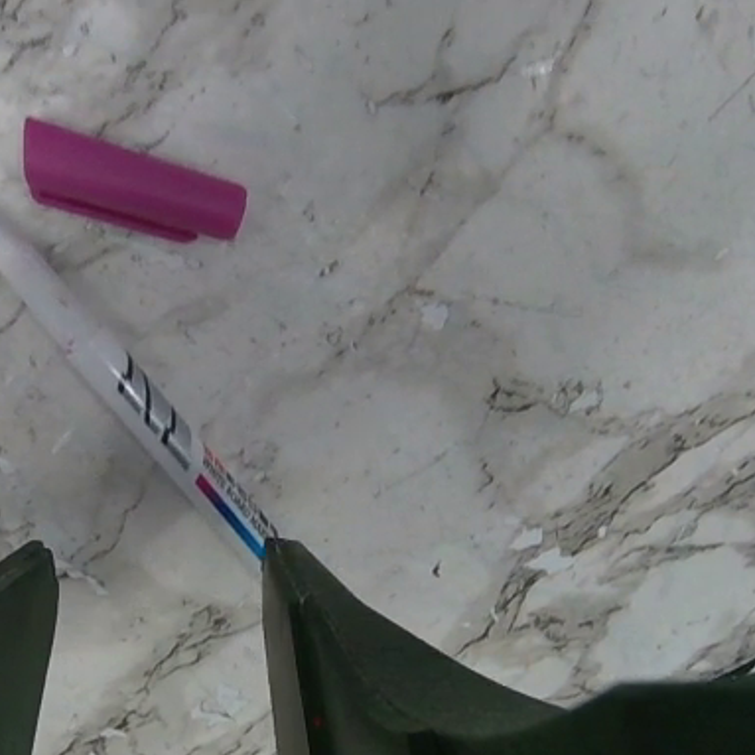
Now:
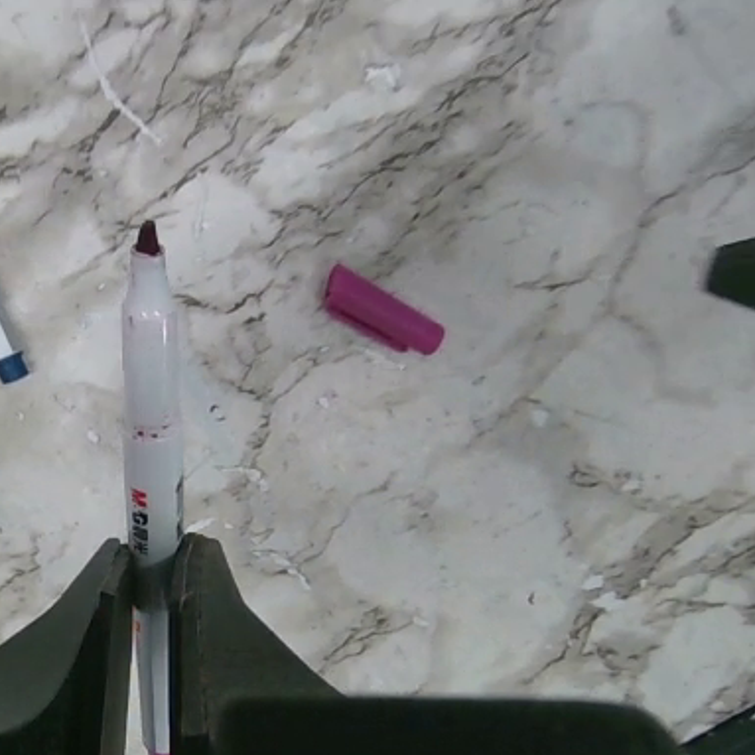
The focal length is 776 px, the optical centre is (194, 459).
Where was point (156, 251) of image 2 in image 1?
moved
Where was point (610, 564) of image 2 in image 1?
[552, 513]
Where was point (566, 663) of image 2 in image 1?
[491, 641]
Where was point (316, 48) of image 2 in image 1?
out of view
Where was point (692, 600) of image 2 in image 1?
[673, 545]
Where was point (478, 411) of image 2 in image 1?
[332, 317]
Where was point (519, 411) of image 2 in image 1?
[400, 310]
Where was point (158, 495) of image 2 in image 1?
moved
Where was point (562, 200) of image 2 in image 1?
out of view
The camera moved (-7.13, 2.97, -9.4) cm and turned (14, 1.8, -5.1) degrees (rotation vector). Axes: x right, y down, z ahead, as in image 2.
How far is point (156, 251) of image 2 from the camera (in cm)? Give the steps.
In image 1: it moved, so can't triangulate
Estimated depth ≈ 10.5 cm
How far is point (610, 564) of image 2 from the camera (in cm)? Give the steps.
In image 1: (552, 513)
Lens distortion: small
Corrected for the turn = (552, 513) rotated by (-14, -1.8, 5.1) degrees = (526, 741)
Parallax in y = 741 - 564 = 177 px
Pixels from centre = 741 - 459 = 282 px
Depth = (focal length × move down - pixels from centre × move ahead) / parallax = (776 × 2.97 - 282 × (-9.4)) / 177 = (2304.72 - (-2650.8)) / 177 = 4955.52 / 177 = 28.0 cm
